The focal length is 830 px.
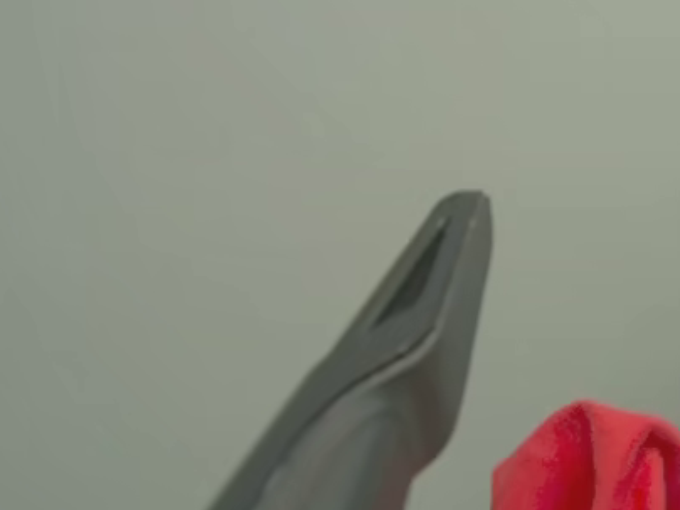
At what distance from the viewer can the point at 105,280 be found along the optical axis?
0.576 m

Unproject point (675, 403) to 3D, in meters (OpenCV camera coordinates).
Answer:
(0.322, 0.151, 0.773)

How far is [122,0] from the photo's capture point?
0.512 metres

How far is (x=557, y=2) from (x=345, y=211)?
0.217 m

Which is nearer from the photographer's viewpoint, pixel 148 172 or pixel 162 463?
pixel 148 172

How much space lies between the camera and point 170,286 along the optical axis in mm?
589

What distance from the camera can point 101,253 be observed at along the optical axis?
569 mm

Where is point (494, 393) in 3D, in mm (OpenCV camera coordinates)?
(127, 117, 701)

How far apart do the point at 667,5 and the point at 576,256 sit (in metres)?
0.224

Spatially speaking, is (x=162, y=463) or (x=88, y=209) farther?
(x=162, y=463)

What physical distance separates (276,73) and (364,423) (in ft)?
1.606

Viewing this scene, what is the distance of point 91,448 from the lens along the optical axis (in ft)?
2.024

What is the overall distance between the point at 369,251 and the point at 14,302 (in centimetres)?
21.2

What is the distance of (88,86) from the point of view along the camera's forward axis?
0.527 m

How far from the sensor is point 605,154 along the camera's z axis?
0.647 metres

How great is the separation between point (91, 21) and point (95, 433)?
26.5 centimetres

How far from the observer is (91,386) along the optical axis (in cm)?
60.1

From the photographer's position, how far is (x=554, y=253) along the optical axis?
0.667m

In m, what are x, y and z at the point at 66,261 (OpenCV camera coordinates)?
(-0.154, 0.002, 0.566)
